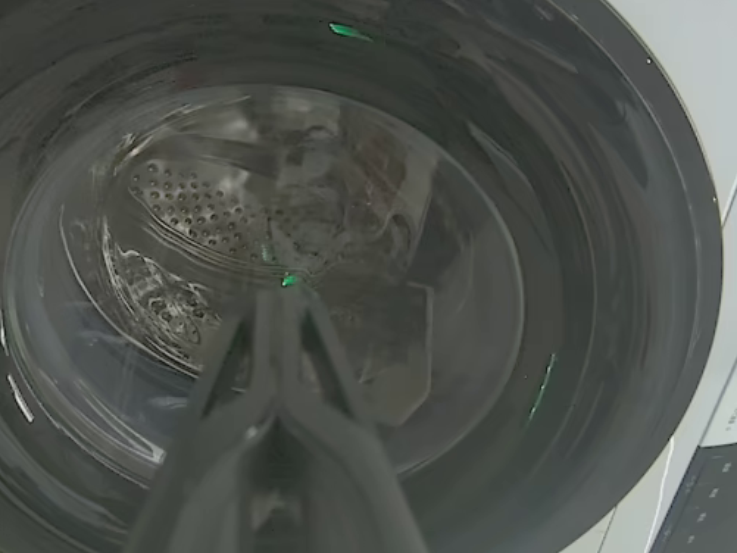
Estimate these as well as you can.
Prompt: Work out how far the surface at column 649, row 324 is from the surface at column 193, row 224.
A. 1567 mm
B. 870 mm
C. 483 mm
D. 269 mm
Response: D

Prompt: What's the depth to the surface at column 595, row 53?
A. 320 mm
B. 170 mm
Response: A

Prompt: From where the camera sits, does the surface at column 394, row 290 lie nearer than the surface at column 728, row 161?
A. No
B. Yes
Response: A

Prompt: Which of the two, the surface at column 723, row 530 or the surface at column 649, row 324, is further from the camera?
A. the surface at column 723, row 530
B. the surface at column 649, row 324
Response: A

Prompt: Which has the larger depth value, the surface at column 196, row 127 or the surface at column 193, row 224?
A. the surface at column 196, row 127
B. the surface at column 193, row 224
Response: B

